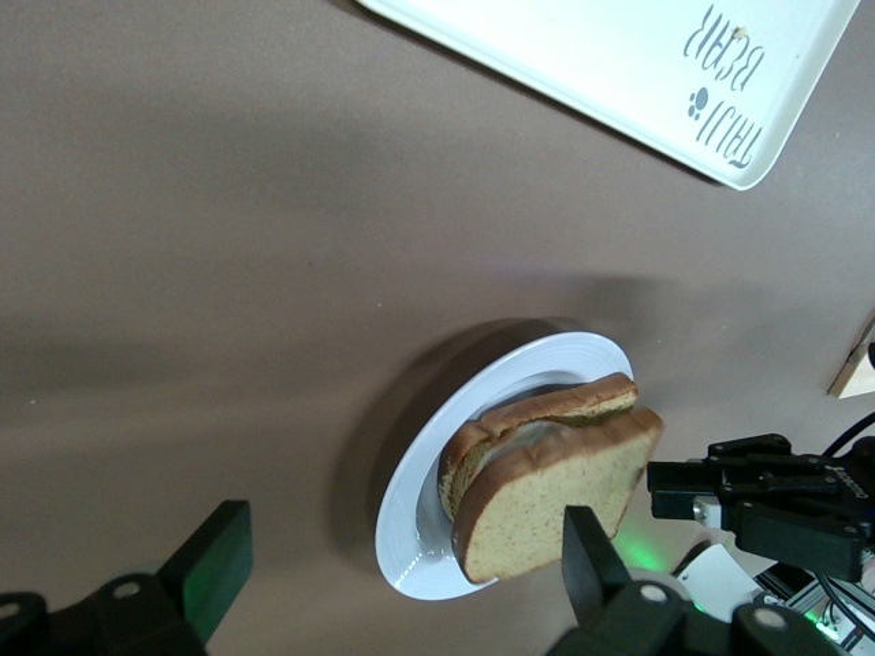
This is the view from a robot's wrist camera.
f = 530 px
Relative to the camera, the slice at (547, 499) sits at a depth of 319 millimetres.
The distance between the lens and the plate at (409, 535) is 333 millimetres.
Compared with the jaws, the slice at (547, 499) is off to the right.
The gripper-frame vertical offset from the gripper line to the plate at (409, 535) comes out to 79 millimetres down.
